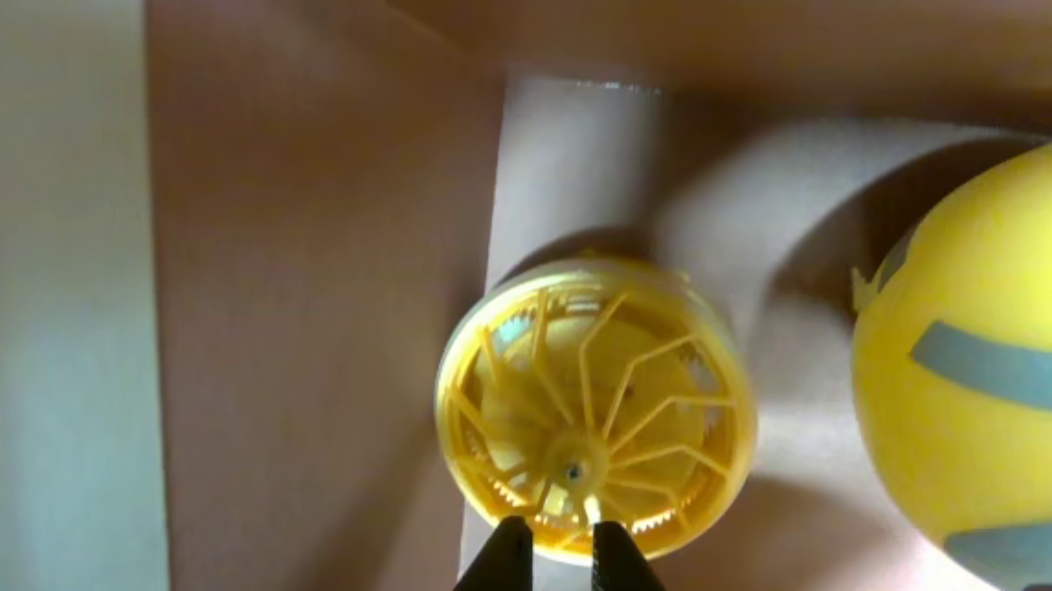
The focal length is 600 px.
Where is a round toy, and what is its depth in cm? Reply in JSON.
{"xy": [999, 367], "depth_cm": 6.8}
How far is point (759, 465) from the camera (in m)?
0.121
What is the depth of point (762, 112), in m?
0.106
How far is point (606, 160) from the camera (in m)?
0.113
